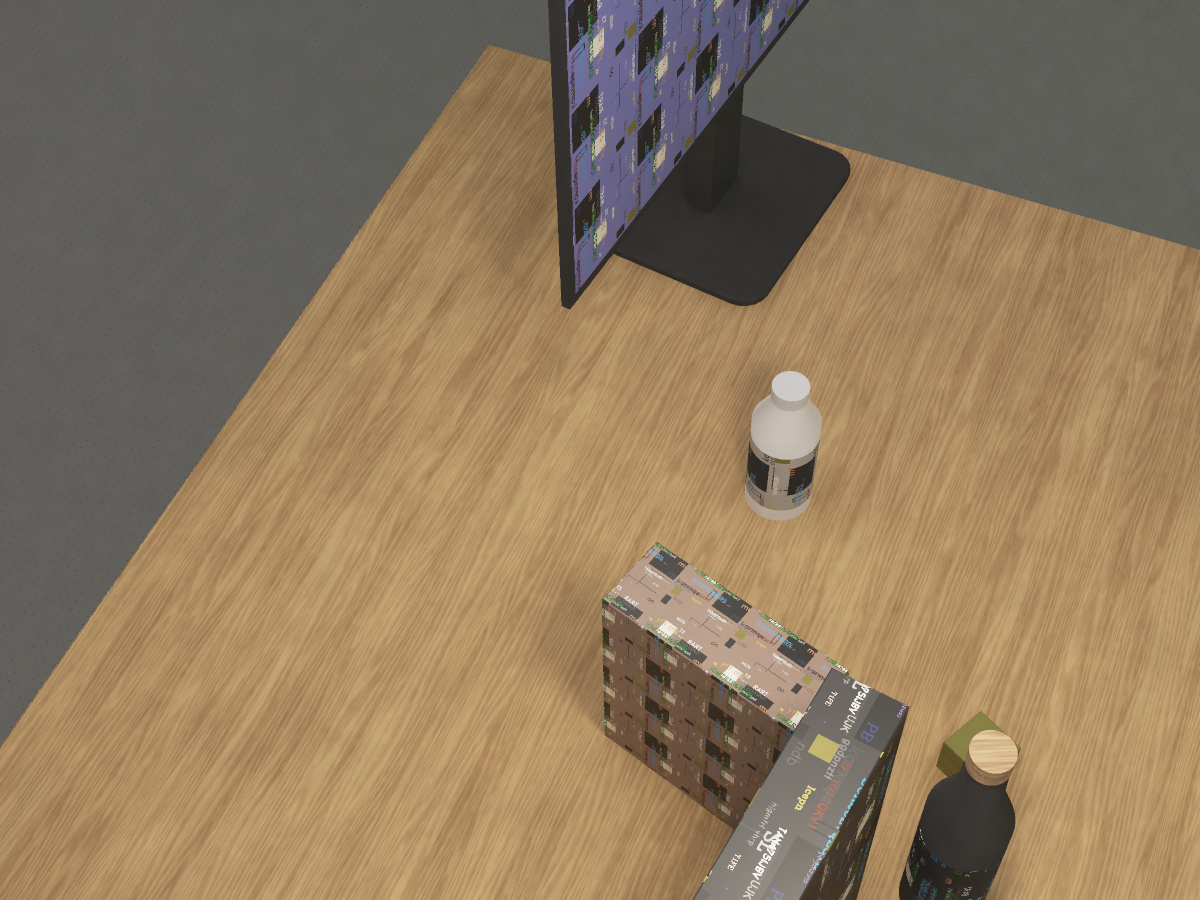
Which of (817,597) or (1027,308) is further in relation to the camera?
(1027,308)

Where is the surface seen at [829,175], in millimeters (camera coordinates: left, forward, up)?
(-221, 1709, 264)

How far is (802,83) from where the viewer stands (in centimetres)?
314.6

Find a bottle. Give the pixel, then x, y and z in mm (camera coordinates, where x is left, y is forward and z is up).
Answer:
[964, 826], at (-236, 1150, -244)

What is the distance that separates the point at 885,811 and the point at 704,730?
18.4 centimetres

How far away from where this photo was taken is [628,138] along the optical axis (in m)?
1.388

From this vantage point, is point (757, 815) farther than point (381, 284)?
No

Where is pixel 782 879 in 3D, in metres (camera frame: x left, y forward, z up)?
(-0.101, 0.982, -0.238)

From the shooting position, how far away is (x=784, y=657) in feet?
3.870

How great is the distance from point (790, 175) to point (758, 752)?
694mm

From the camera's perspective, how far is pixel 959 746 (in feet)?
4.321

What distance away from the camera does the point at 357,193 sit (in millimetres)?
2999

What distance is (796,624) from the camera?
4.682 ft

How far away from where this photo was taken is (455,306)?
1630 millimetres

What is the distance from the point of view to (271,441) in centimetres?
154.1

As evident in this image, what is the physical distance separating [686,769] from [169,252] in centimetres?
187.8

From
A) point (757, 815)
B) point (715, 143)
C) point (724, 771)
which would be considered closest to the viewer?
point (757, 815)

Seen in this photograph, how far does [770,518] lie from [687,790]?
0.262m
